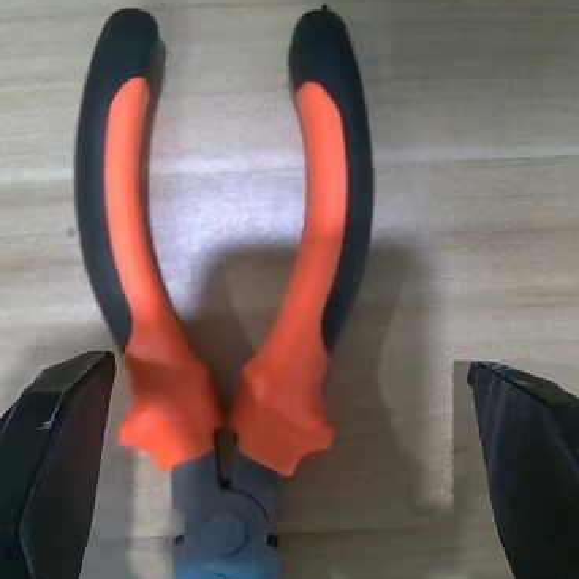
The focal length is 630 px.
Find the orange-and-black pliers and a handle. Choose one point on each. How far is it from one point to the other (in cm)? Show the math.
Orange-and-black pliers: at (225, 551), depth ≈ 12.3 cm
Handle: at (280, 424), depth ≈ 12.6 cm
Gap across the image ≈ 2.7 cm
Depth gap = 12.6 - 12.3 = 0.3 cm
Distance = √(gap across the image² + depth gap²) = √(2.7² + 0.3²) = 2.7 cm
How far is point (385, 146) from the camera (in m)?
0.135
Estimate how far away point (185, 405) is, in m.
0.129
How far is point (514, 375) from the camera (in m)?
0.116
